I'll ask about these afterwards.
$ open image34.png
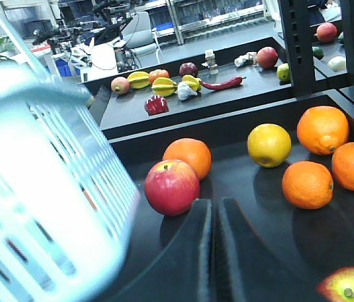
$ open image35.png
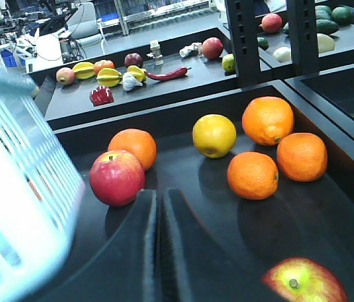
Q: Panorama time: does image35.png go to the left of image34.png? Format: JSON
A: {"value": "no"}
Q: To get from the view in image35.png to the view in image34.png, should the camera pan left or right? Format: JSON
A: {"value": "left"}
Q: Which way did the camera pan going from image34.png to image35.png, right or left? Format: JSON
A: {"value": "right"}
